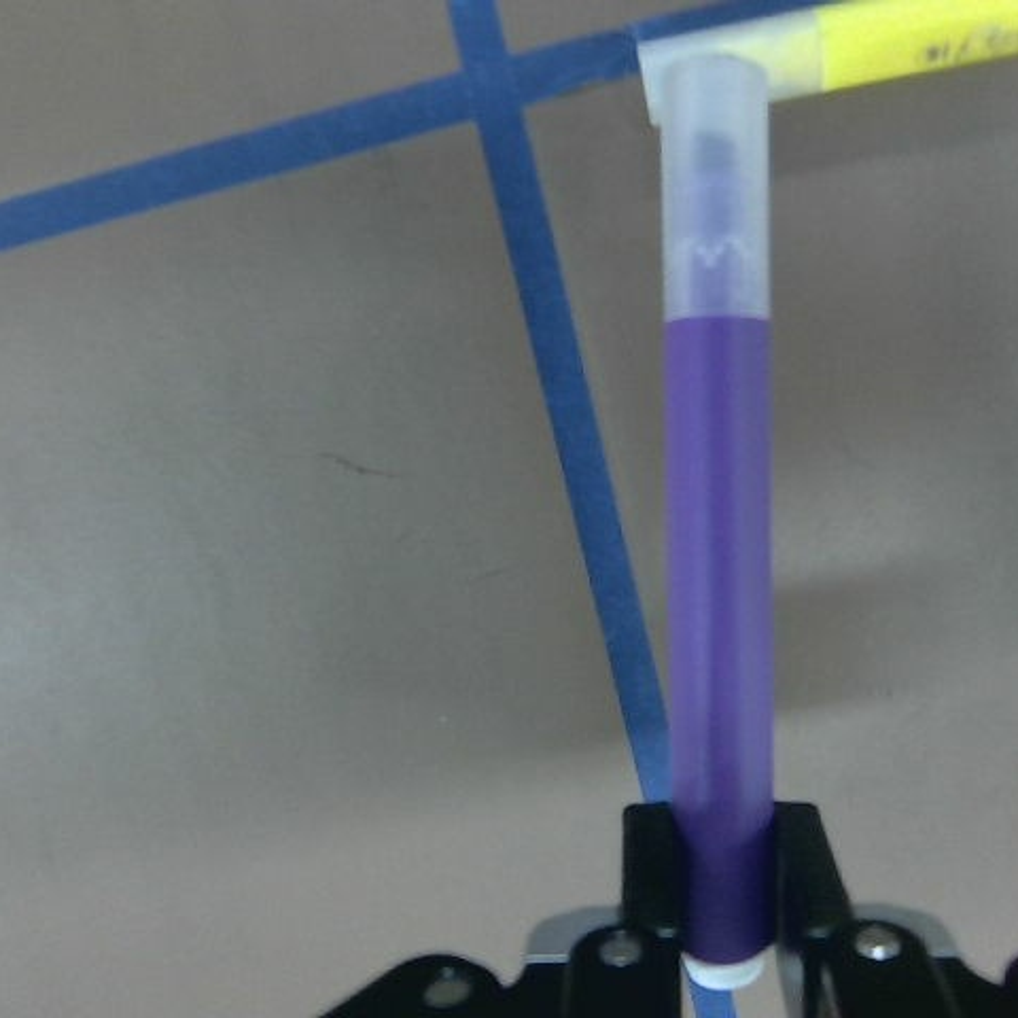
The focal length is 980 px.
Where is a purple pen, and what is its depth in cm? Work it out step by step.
Position in the image: (715, 160)
Edge pixels: (668, 522), (767, 521)
Apparent span = √((767 − 668)² + (522 − 521)²) = 99 px
Real span ≈ 1.5 cm
Depth = focal length × real span / apparent span = 980 × 1.5 / 99 = 14.8 cm
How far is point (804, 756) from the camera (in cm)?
22.8
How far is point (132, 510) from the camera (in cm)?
22.3
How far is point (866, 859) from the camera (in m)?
0.232
